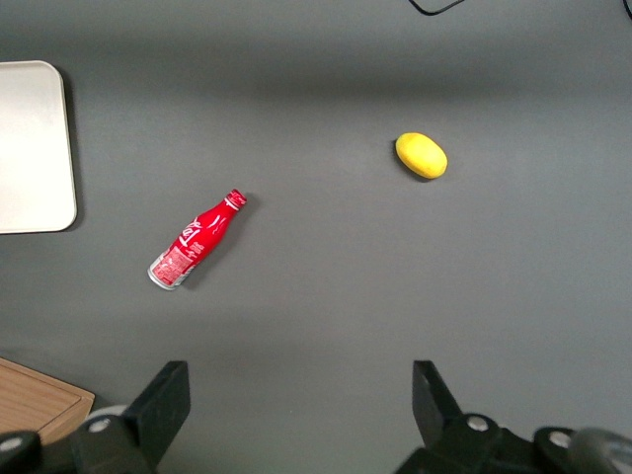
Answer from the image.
<question>camera to the spot at pixel (310,342) distance pls</question>
<answer>Looks like 24 inches.</answer>
<question>The spot at pixel (253,434) is how far from the spot at pixel (430,175)?</question>
<answer>Close to 19 inches.</answer>
<question>Can you measure the spot at pixel (310,342) to the spot at pixel (484,89)?</question>
<answer>They're about 18 inches apart.</answer>
